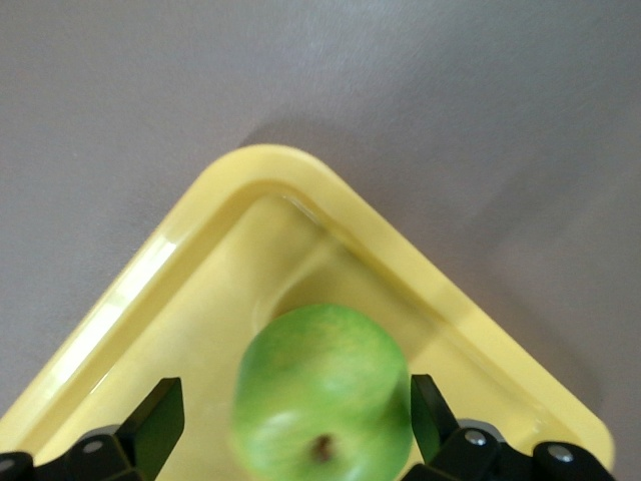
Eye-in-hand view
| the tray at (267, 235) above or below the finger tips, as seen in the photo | above |
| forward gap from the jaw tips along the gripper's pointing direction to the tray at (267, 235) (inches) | 1.2 |
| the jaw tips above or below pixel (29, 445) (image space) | above |
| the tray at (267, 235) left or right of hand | left |
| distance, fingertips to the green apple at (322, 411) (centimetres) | 2.7 |
